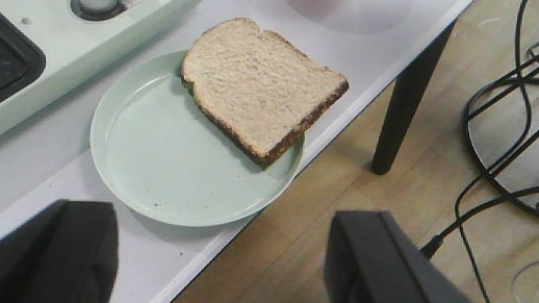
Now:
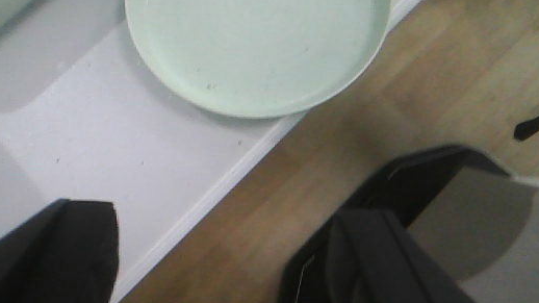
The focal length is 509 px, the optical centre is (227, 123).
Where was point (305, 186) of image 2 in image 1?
out of view
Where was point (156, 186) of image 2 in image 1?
hidden
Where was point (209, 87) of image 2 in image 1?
[156, 205]
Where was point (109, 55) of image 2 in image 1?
[69, 179]
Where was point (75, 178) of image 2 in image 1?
hidden
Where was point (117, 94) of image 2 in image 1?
hidden
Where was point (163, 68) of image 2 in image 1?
[117, 187]
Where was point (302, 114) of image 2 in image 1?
[237, 229]
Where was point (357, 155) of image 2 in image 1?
out of view
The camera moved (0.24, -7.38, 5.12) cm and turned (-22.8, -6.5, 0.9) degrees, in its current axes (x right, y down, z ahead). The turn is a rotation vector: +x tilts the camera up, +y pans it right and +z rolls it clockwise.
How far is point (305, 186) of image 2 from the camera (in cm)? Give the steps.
Match in image 1: out of view, so can't triangulate
Depth by eye: about 111.5 cm
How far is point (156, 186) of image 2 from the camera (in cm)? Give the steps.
Match in image 1: hidden, so can't triangulate
Depth by eye: about 35.1 cm
